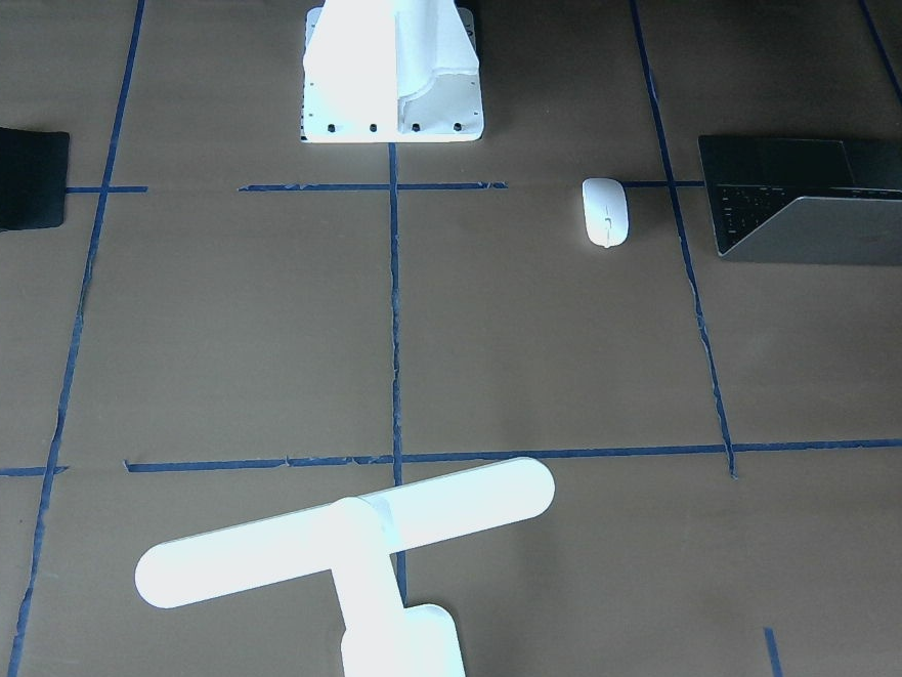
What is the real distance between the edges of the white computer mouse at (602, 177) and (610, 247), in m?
0.109
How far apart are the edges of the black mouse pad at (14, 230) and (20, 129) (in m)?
0.159
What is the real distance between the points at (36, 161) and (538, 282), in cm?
71.5
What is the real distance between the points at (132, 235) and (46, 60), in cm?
35.9
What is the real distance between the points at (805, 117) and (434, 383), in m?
0.723
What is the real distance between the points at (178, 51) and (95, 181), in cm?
25.9
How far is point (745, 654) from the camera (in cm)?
75.6
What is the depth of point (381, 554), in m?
0.448
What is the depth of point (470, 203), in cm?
99.6
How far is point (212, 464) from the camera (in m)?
0.822
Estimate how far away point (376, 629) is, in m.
0.429
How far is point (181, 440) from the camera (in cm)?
83.4
